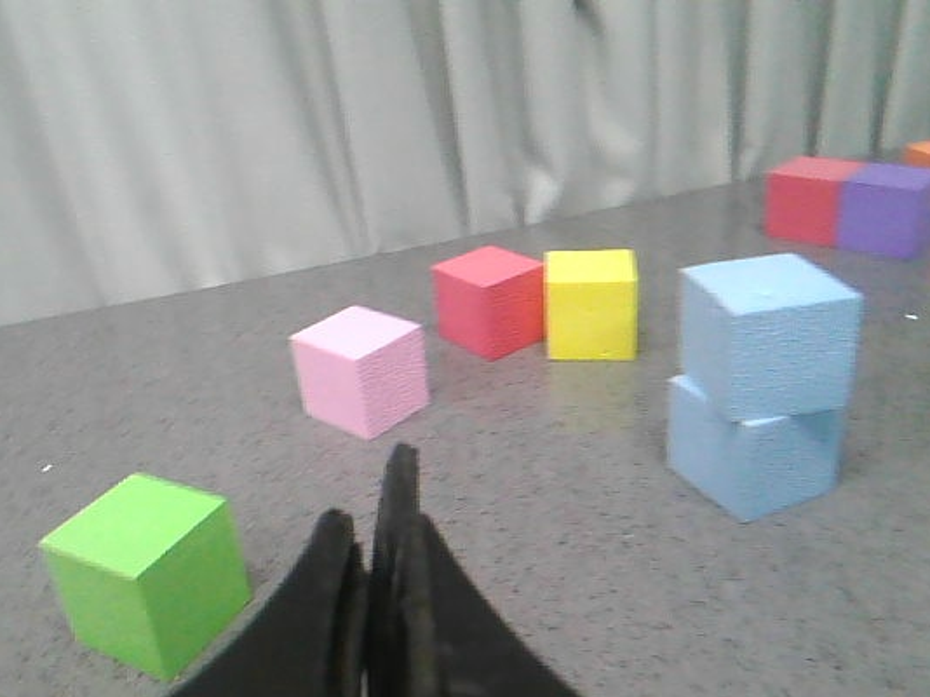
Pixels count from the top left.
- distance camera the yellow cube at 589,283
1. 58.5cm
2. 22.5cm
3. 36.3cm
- 1.
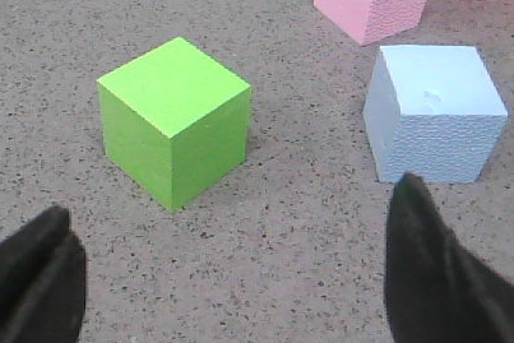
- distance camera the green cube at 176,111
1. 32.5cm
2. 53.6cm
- 1.
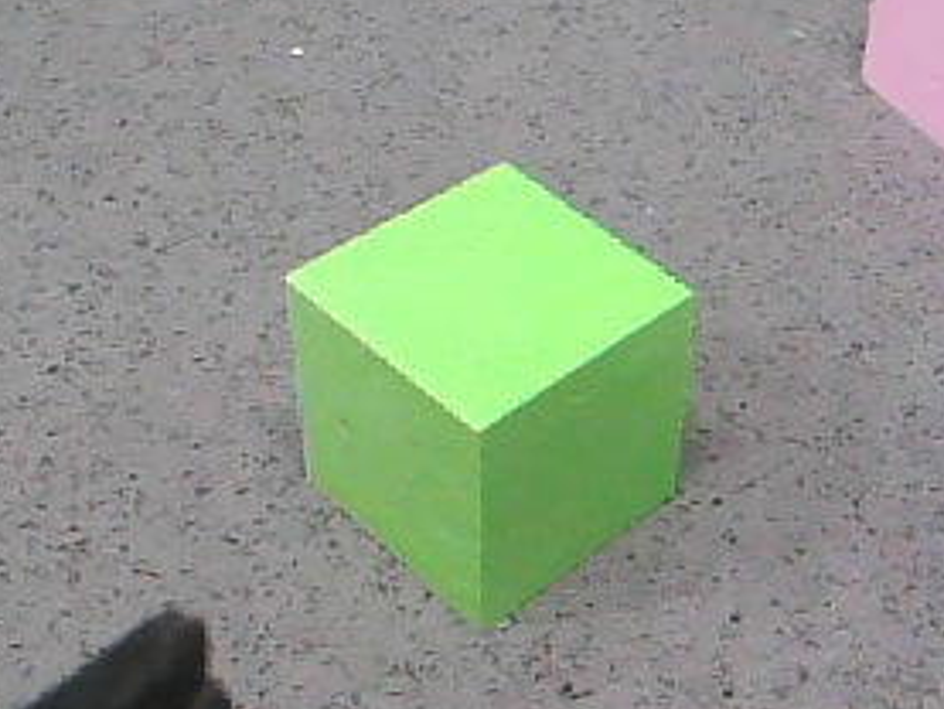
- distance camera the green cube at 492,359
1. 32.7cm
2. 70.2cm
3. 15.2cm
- 1.
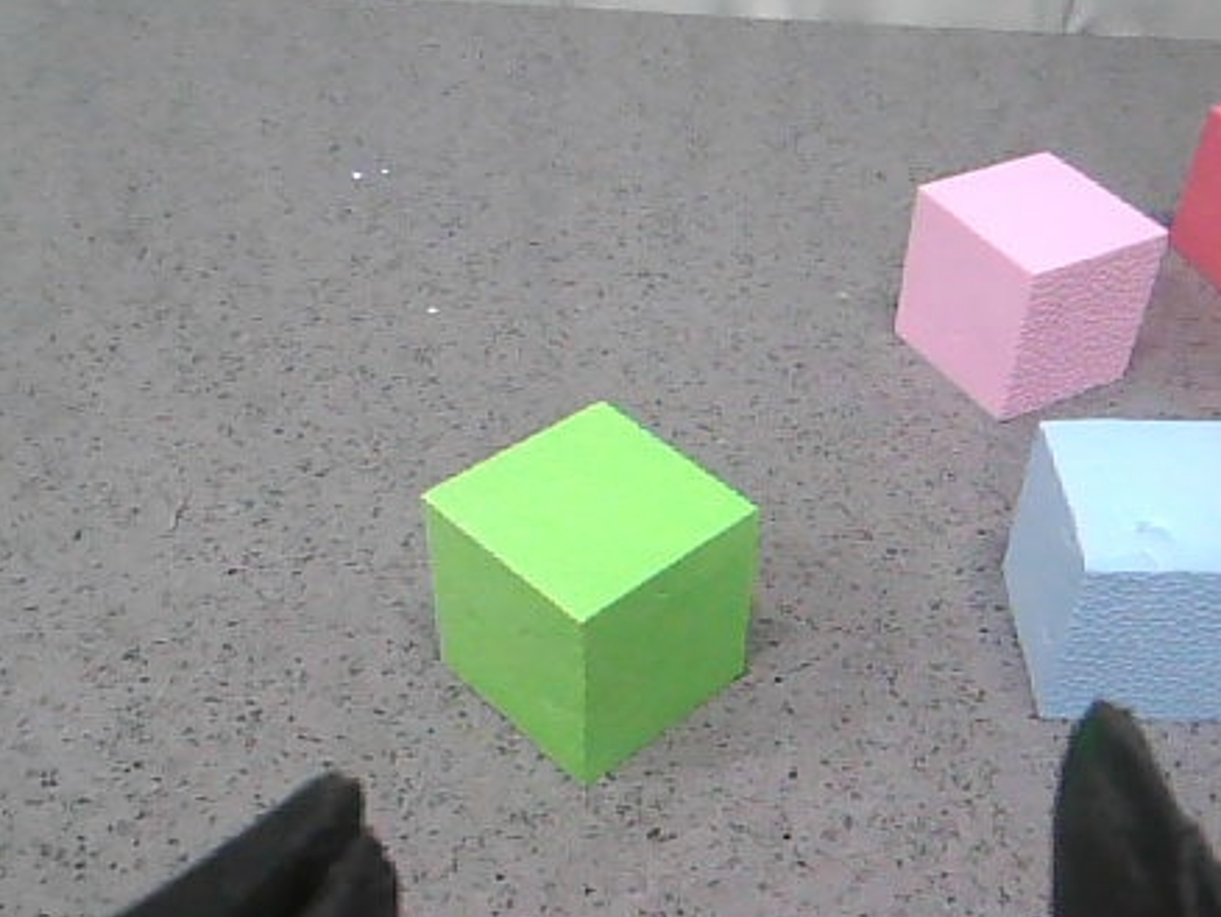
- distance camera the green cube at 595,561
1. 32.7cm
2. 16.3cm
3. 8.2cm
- 1.
